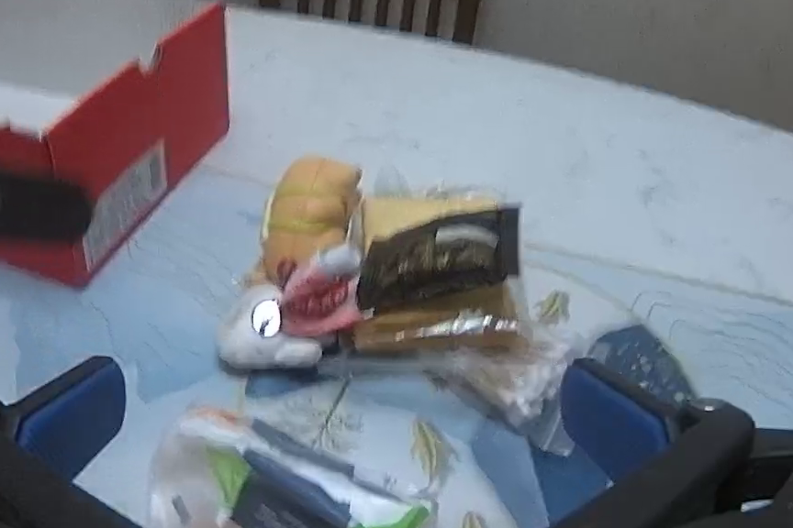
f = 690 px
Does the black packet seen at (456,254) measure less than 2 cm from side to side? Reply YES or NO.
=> NO.
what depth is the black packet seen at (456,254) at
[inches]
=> 12.3
